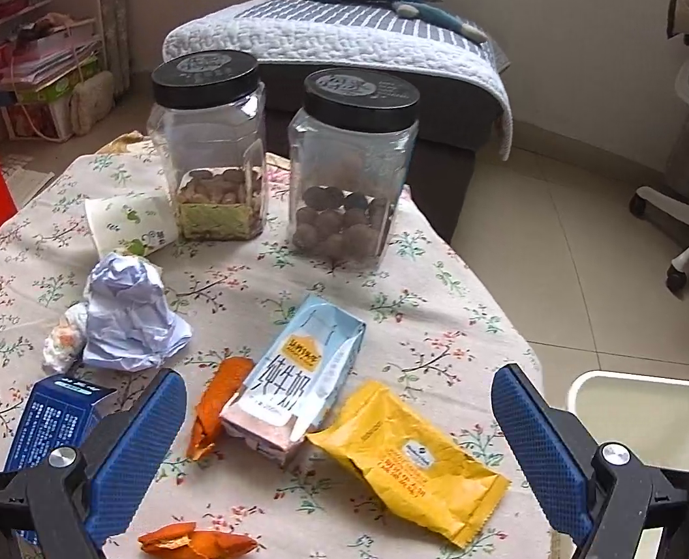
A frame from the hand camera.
Relative to the camera, is the orange peel seen at (216, 404) farther off than the table seen at (438, 288)? (yes/no)
No.
The surface at (248, 221) is how far from the camera, in cm?
37.4 centimetres.
What's the camera-distance offset of the milk carton seen at (295, 376) beyond the surface at (374, 531), in cm?
4.7 centimetres.
Which is the closer of the two, the surface at (145, 255) or the surface at (440, 247)?
The surface at (145, 255).
